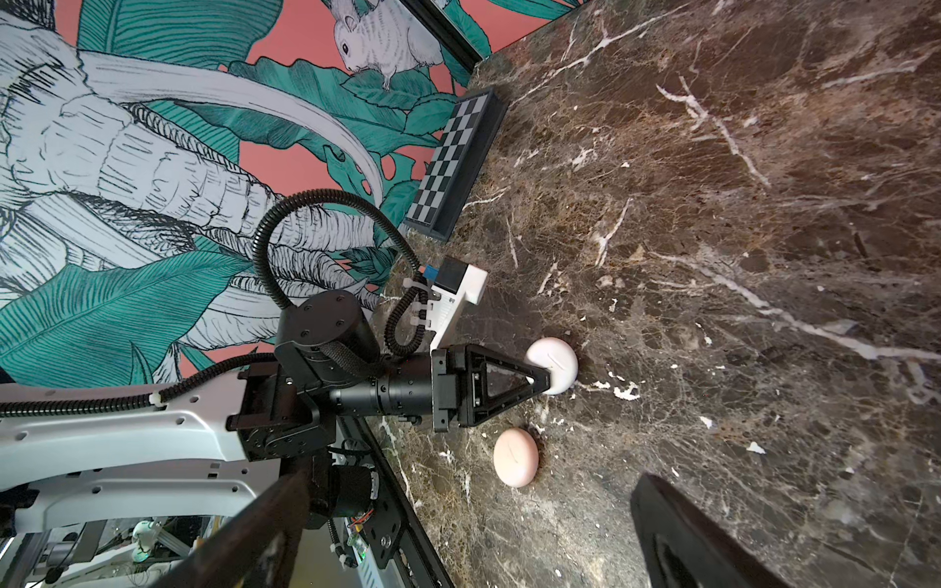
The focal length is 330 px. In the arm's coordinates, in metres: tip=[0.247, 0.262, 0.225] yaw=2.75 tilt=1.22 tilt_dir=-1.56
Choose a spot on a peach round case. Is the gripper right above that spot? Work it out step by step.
Peach round case: at (516, 456)
Where the gripper would land: (697, 513)
Gap right in the image ≈ -0.131 m
Gap up in the image ≈ 0.048 m
Image right, in the arm's axes = (cos(yaw), sin(yaw)) = (cos(2.75), sin(2.75)) = (-0.924, 0.382)
Image up, in the arm's axes = (-sin(yaw), cos(yaw)) = (-0.382, -0.924)
Move = gap right × image right + gap up × image up = -0.131 × (-0.924, 0.382) + 0.048 × (-0.382, -0.924) = (0.103, -0.094) m
New position = tip + move = (0.247, 0.262) + (0.103, -0.094) = (0.350, 0.168) m
Distance to move = √(0.103² + (-0.094)²) = 0.139 m
Lined up (within 0.02 m)? 0.139 ≥ 0.02, so no
